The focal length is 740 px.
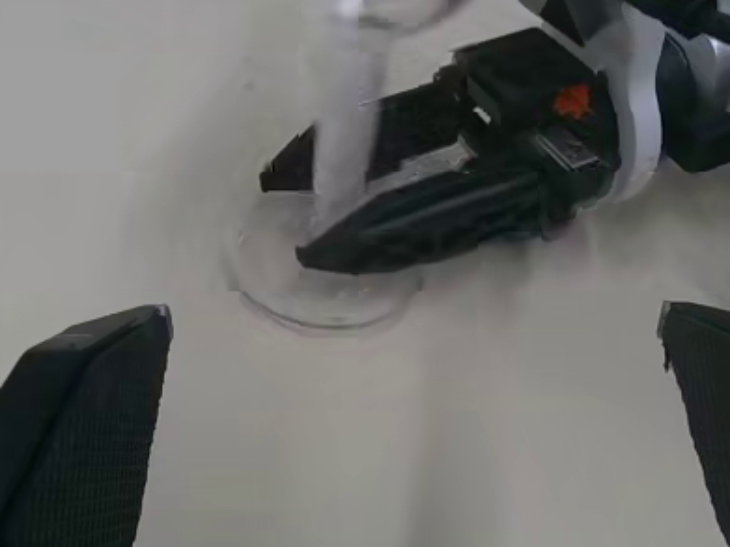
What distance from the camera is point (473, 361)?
23.0 cm

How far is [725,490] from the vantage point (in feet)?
0.283

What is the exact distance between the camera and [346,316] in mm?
231

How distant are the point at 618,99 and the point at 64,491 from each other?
195mm

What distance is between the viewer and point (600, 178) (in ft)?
0.733

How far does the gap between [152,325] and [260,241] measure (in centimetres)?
15.4

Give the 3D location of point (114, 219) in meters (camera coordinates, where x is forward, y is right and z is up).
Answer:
(0.243, -0.083, 0.018)

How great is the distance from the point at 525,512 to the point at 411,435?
0.120 ft

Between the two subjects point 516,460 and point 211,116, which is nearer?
point 516,460

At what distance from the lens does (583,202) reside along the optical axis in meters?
0.229

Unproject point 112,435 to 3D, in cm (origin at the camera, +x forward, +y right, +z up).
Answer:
(7.8, -2.7, -1.7)

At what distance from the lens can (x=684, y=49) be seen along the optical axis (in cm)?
23.9

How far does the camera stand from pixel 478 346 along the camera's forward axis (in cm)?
23.5

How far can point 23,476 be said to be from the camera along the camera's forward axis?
0.061m

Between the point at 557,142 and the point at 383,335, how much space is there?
8.0 centimetres

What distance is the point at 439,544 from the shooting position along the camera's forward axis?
0.188 m

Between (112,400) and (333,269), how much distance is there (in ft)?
0.450

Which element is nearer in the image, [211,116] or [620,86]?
[620,86]

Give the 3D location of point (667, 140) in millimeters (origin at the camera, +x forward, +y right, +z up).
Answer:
(248, 102, 45)

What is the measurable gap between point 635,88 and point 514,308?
0.263 ft
